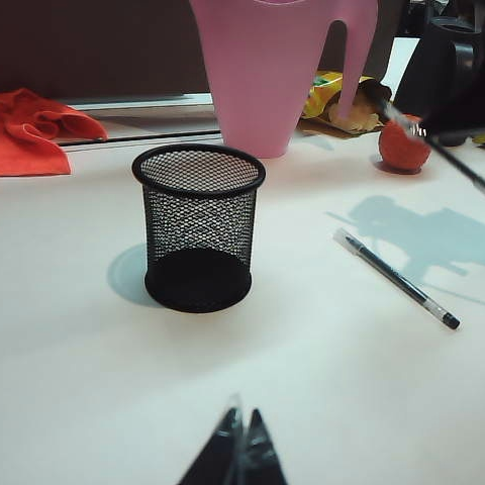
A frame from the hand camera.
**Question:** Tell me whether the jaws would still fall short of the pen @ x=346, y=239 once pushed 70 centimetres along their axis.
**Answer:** no

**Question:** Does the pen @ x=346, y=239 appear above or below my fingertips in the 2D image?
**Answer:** above

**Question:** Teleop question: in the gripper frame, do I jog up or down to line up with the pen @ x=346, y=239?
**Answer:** down

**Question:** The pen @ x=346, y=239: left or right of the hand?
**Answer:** right

